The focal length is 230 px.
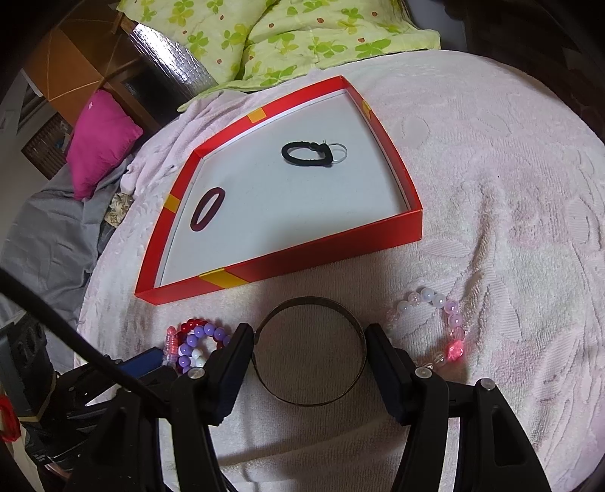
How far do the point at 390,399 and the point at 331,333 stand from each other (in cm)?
5.9

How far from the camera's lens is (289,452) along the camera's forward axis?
0.098m

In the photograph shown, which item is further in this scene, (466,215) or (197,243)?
(197,243)

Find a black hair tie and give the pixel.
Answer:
[308, 154]

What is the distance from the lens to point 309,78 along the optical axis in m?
0.377

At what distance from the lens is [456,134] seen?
15.9 cm

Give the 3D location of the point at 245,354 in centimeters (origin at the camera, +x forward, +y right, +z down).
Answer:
(10.5, -3.0, 4.3)

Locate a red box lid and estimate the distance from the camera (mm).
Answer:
(287, 260), 144 mm

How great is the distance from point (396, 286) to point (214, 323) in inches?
5.37

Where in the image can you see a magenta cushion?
[101, 139]

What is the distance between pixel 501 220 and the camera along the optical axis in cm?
11.2

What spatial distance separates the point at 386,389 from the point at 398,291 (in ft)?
0.194

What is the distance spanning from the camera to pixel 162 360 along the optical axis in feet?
0.521

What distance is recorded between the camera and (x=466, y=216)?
0.410 feet

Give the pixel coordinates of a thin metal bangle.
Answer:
[310,352]

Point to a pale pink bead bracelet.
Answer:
[434, 322]

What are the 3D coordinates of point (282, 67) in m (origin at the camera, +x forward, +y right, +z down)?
(0.463, -0.066, -0.548)

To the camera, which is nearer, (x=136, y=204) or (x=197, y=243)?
(x=197, y=243)

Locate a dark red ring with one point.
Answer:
(207, 209)

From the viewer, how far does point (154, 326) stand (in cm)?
20.8

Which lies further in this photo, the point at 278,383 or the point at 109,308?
the point at 109,308

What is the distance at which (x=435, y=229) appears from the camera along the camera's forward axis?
0.428 feet

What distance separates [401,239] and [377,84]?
0.283 metres
